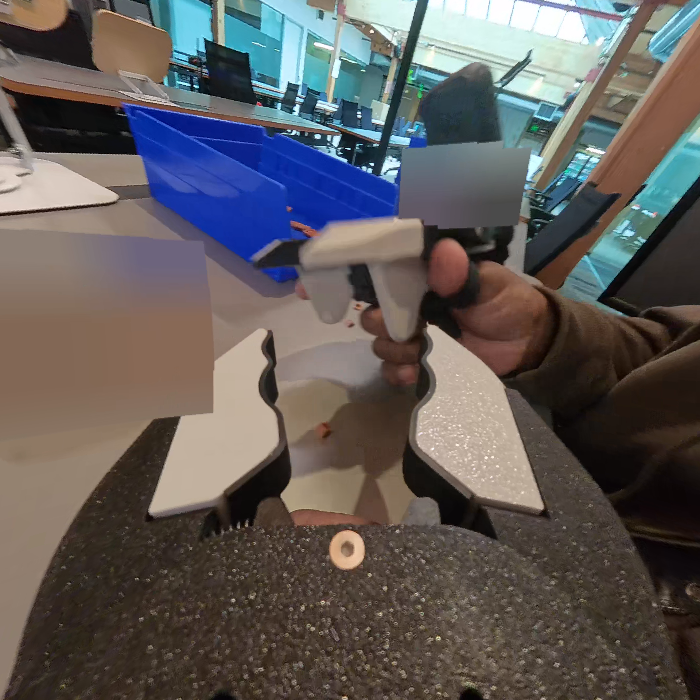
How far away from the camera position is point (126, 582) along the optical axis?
1.94 inches

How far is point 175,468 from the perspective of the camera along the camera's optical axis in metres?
0.067

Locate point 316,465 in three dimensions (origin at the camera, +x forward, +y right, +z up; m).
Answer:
(0.182, -0.021, -0.071)

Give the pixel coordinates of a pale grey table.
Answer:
(94, 473)

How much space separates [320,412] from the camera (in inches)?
8.35

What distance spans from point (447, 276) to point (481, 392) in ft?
0.263

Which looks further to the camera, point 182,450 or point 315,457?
point 315,457

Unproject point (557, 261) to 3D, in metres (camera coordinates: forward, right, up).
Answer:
(1.384, 0.980, 0.418)

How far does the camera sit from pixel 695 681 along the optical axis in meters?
0.131

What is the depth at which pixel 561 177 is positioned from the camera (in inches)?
185.75

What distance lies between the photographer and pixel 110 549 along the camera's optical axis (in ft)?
0.175

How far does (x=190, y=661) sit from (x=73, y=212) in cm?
45.5

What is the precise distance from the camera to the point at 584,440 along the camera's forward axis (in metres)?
0.254

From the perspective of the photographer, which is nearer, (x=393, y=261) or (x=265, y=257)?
(x=393, y=261)

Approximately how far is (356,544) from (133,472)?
0.052 meters

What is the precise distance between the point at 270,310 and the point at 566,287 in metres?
3.933

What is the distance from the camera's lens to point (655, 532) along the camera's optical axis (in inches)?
7.08
